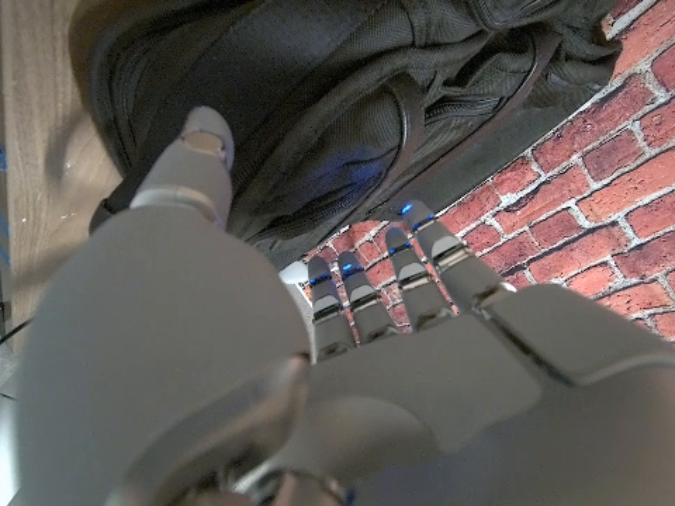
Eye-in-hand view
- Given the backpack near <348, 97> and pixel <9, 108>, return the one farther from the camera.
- Pixel <9, 108>.
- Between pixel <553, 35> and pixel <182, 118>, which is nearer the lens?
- Pixel <182, 118>.
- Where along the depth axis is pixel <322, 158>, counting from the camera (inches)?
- Roughly 6.0 in.
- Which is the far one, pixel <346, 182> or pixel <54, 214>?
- Pixel <54, 214>.
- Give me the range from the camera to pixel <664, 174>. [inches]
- Roughly 22.4 in.
